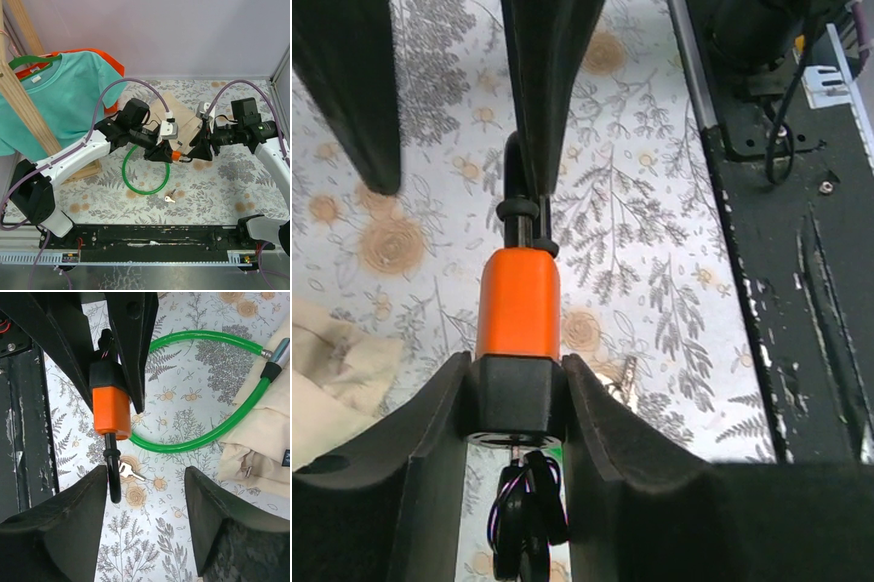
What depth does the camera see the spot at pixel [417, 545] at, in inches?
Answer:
2.4
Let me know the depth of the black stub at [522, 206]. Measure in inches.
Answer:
5.0
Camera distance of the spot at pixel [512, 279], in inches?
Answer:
4.6
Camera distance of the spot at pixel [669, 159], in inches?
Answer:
15.6
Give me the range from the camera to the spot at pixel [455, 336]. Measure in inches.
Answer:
13.4
